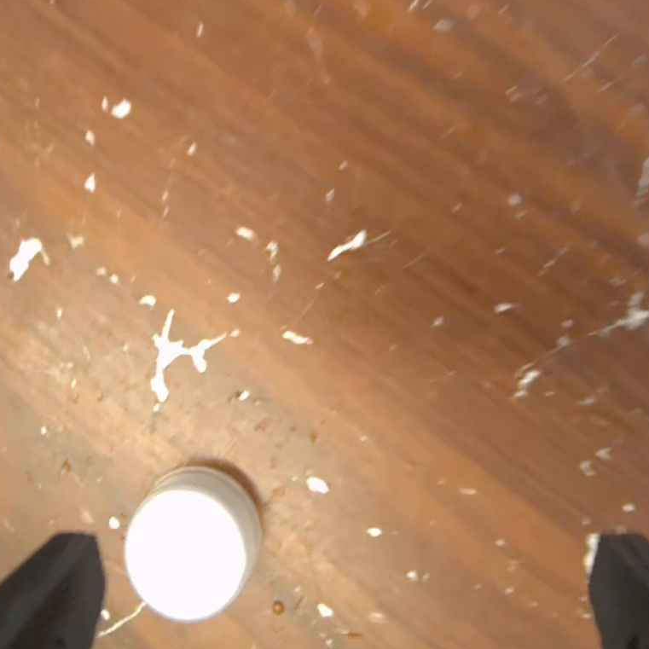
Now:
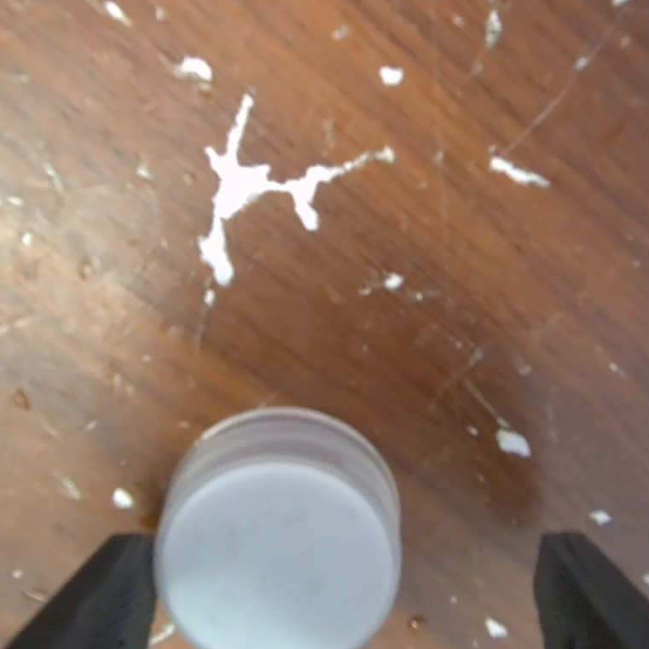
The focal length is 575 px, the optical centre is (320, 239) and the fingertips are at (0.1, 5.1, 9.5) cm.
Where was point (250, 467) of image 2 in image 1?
[166, 492]
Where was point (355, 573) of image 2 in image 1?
[224, 555]
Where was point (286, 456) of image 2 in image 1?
[186, 486]
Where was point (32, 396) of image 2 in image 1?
[72, 464]
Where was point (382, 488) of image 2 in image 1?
[241, 507]
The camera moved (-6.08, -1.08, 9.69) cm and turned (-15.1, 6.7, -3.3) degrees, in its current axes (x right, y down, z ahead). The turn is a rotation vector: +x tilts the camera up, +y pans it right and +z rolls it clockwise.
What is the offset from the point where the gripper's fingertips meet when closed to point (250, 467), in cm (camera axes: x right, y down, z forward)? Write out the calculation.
In image 1: (166, 492)
Lens distortion: small
With the camera's turn undone = (166, 492) rotated by (15.1, -6.7, 3.3) degrees = (96, 322)
Parallax in x = 96 - 250 = -154 px
Pixels from centre = 96 - 320 = -224 px
Depth = (focal length * move right - pixels from centre * move ahead) / parallax = (575 * (-6.08) - (-224) * 9.69) / (-154) = (-3496 - (-2170.56)) / (-154) = -1325.44 / (-154) = 8.6 cm
Right of the camera: about -1.1 cm
Down from the camera: about 3.2 cm
Offset = (right, down, depth) - fingertips = (-1.1, 3.2, 8.6) - (0.1, 5.1, 9.5) = (-1.2, -1.9, -0.9) cm
Is that point where the fingertips would close? no
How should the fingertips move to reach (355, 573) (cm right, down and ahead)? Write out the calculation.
In image 1: (224, 555)
Lens distortion: small
With the camera's turn undone = (224, 555) rotated by (15.1, -6.7, 3.3) degrees = (153, 377)
Parallax in x = 153 - 355 = -202 px
Pixels from centre = 153 - 320 = -167 px
Depth = (focal length * move right - pixels from centre * move ahead) / parallax = (575 * (-6.08) - (-167) * 9.69) / (-202) = (-3496 - (-1618.23)) / (-202) = -1877.77 / (-202) = 9.3 cm
Right of the camera: about 0.6 cm
Down from the camera: about 5.1 cm
Offset = (right, down, depth) - fingertips = (0.6, 5.1, 9.3) - (0.1, 5.1, 9.5) = (0.5, 0.0, -0.2) cm
Is that point where the fingertips would close? yes
